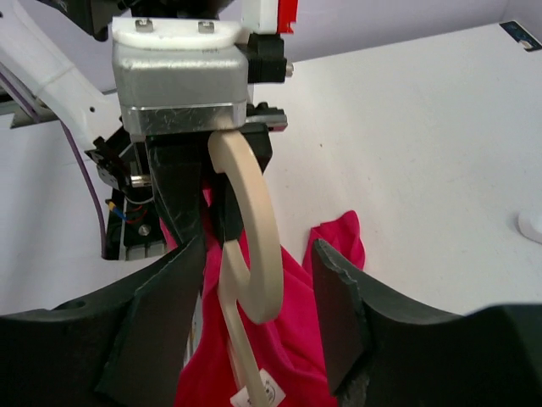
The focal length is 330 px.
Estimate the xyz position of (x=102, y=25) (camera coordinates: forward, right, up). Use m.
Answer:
(0.205, -0.105, 0.115)

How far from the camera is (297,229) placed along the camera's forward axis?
0.497 meters

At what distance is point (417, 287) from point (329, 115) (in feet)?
1.125

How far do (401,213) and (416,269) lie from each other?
0.089 meters

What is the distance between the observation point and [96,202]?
550 millimetres

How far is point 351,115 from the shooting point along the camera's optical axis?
613 mm

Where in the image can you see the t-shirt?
(296,339)

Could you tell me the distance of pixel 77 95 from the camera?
401mm

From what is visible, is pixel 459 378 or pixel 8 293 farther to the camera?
pixel 8 293

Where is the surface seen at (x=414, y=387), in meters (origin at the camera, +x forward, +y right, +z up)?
(0.053, 0.023, -0.029)

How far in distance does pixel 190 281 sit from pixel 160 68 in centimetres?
7.5

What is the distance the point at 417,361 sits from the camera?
0.169 feet

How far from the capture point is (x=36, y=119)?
70.2 cm

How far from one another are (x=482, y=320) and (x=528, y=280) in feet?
1.631

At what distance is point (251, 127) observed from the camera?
6.66 inches

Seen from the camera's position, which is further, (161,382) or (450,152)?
(450,152)

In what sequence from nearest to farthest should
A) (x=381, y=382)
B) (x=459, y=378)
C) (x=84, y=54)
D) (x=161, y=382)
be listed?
1. (x=459, y=378)
2. (x=381, y=382)
3. (x=161, y=382)
4. (x=84, y=54)

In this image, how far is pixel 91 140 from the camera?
0.418 meters
